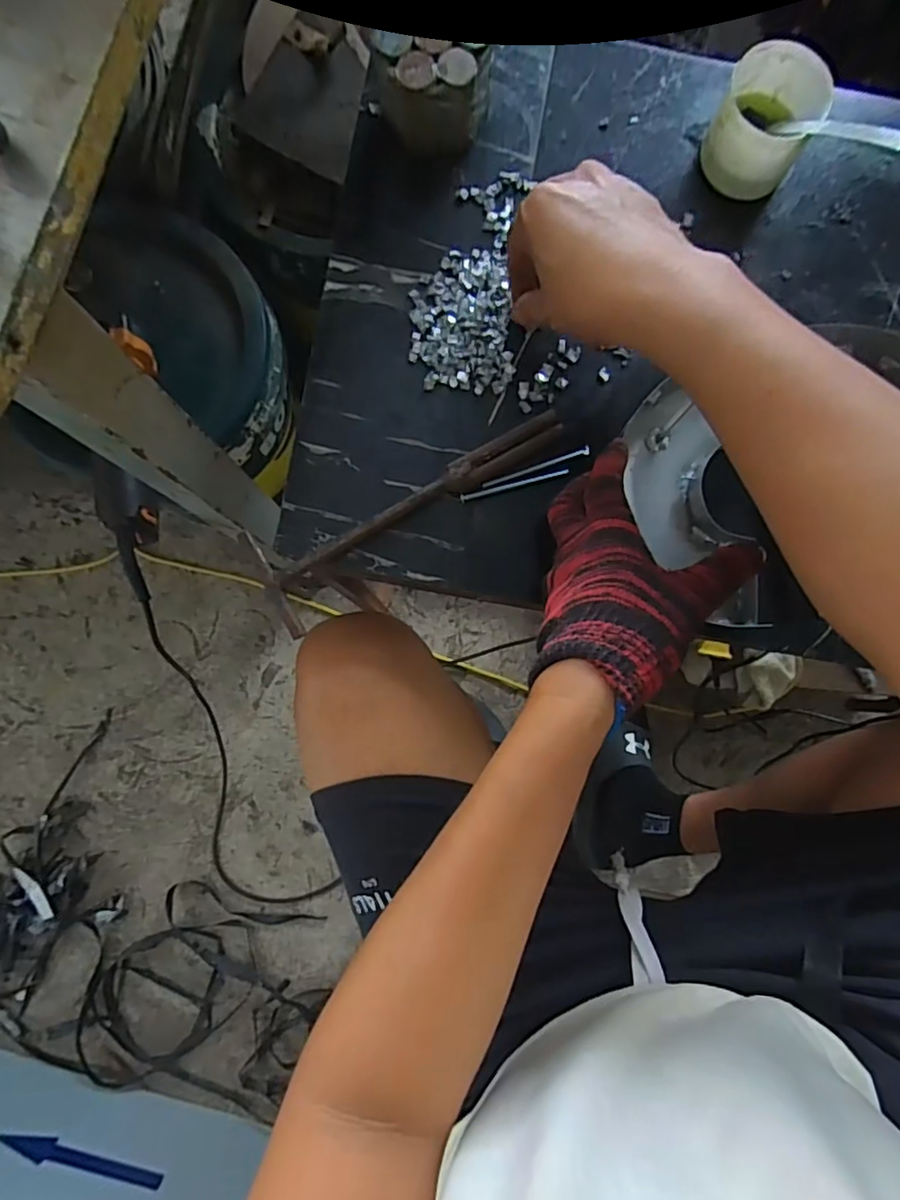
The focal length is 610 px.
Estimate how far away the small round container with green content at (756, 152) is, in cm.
41.4
